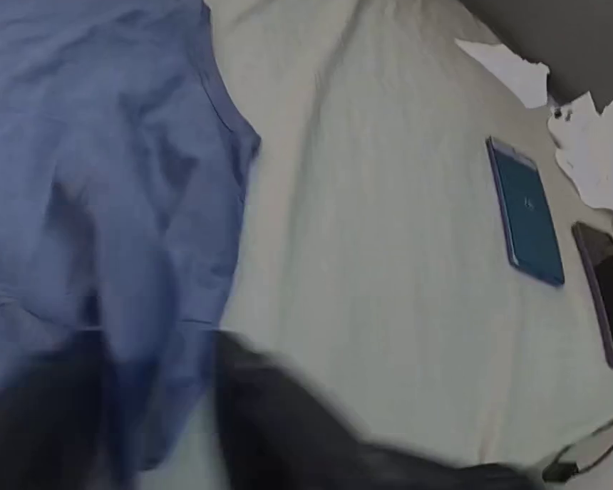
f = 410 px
<question>Guess how far point (53, 218) is from the lens. I need it in cm.</question>
<answer>18.7 cm</answer>
<question>the camera and point (347, 384) less than 40 cm apart? Reply YES or NO.</question>
<answer>YES</answer>
<question>depth from camera for point (507, 293)
I need it in cm.</question>
<answer>30.6 cm</answer>
